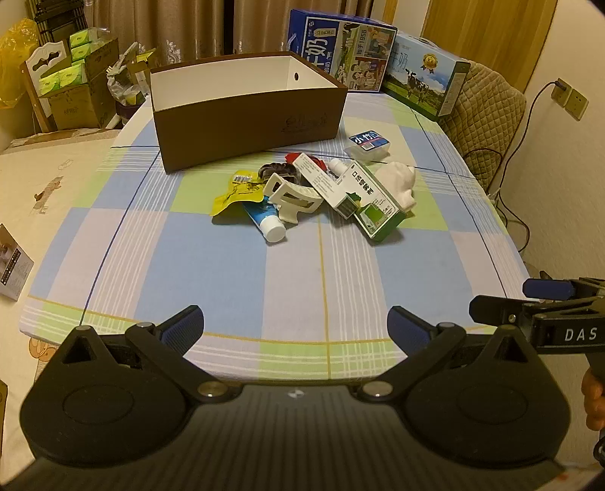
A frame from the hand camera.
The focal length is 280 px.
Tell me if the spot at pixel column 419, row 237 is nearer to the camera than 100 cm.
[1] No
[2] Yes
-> [2] Yes
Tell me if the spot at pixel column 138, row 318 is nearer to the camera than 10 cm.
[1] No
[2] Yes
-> [1] No
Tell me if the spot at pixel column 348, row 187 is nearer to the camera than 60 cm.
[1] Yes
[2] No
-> [1] Yes
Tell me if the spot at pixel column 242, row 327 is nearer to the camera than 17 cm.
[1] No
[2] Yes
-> [1] No
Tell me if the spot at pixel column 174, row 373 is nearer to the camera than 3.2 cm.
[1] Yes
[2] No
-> [2] No
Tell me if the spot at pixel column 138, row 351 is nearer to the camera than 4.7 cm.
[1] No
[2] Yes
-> [1] No
